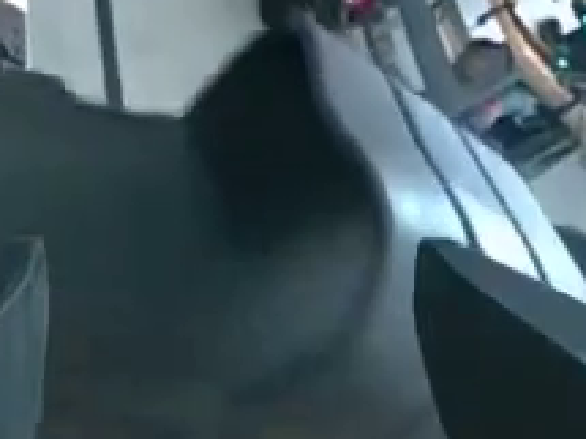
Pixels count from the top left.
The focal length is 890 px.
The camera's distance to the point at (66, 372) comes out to fifteen centimetres.
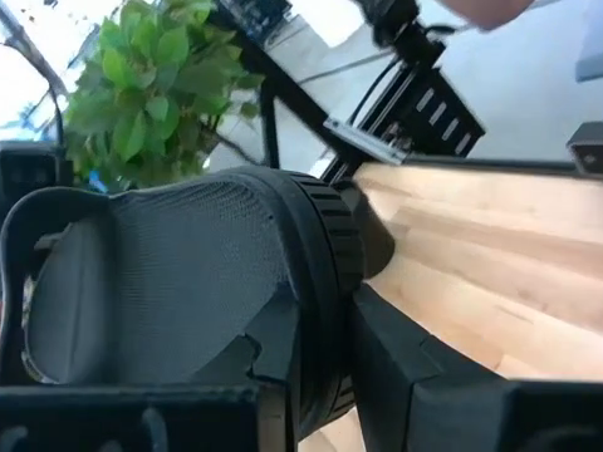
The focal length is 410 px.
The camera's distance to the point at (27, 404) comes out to three centimetres.
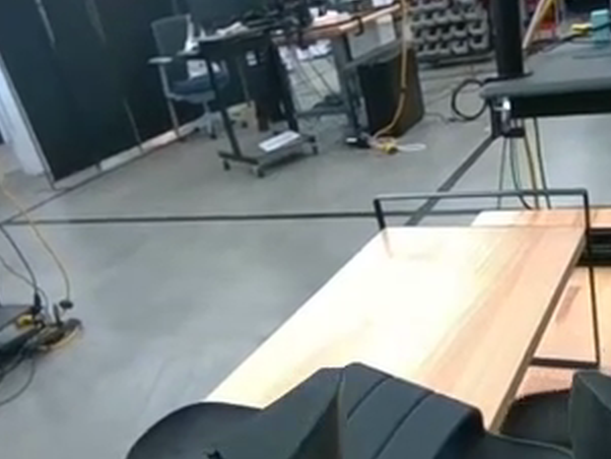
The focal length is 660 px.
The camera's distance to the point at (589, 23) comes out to one hundred thirty-eight centimetres.
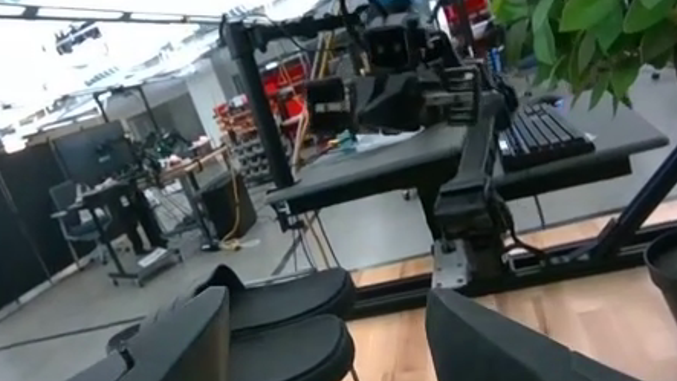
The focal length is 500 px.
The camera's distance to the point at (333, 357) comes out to thirty-seven centimetres.
